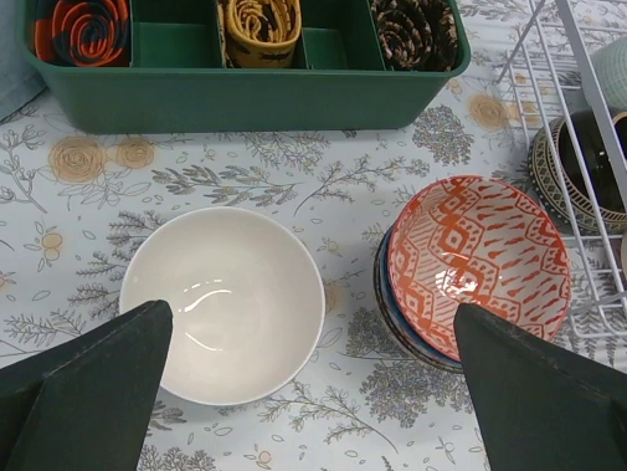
<question>How far to go forward till I'm level with the white bowl located at (236,278)?
A. 17.1 inches
B. 9.0 inches
C. 4.7 inches
D. 2.5 inches</question>
<answer>C. 4.7 inches</answer>
<question>How far to go forward till I'm level with the orange-patterned bowl located at (473,241)?
A. 14.0 inches
B. 8.9 inches
C. 5.6 inches
D. 22.0 inches</question>
<answer>C. 5.6 inches</answer>
<question>Which direction and how far sideways to align the fingertips with the orange-patterned bowl located at (473,241)?
A. left: 4.3 inches
B. right: 4.3 inches</question>
<answer>B. right: 4.3 inches</answer>
